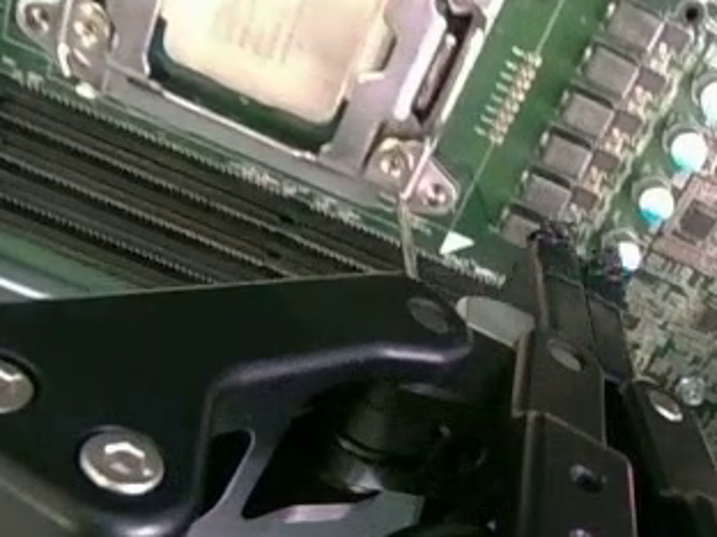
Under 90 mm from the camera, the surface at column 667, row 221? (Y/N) N
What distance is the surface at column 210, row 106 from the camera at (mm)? I'd estimate 211 mm.
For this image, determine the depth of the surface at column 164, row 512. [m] 0.071 m, roughly.
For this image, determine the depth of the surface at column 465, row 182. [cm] About 21.3 cm.
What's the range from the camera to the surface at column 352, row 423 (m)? About 0.106 m.
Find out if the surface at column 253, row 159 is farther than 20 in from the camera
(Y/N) N
